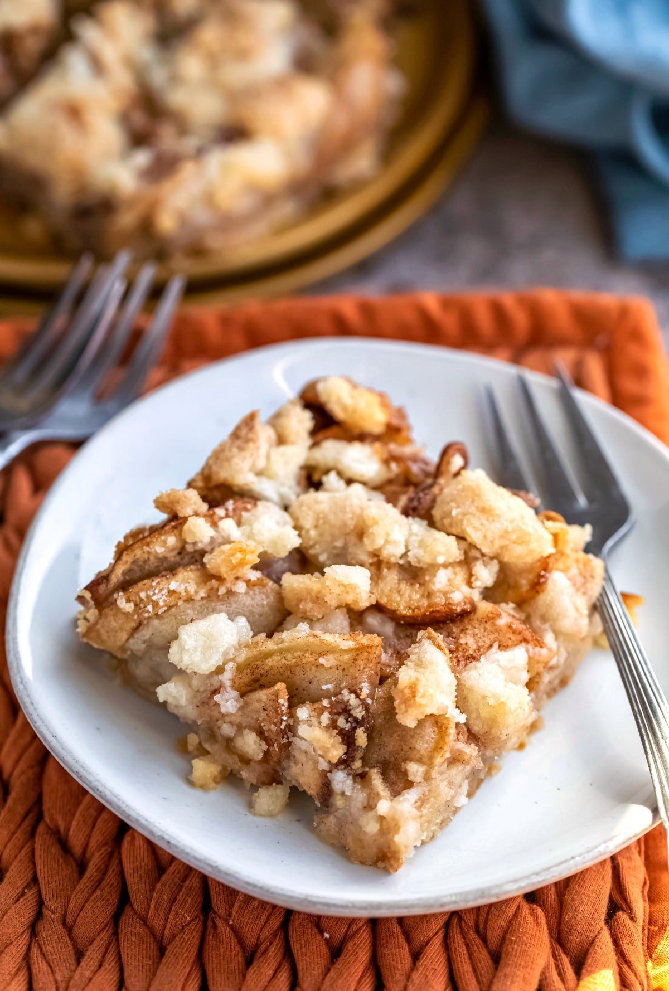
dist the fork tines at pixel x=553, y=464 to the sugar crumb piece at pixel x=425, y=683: 8 cm
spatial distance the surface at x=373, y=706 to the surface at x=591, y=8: 22 cm
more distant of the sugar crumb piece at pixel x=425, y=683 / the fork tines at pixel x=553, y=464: The fork tines
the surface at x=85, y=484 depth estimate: 31 cm
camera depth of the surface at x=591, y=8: 40 cm
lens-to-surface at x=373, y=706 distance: 26 cm
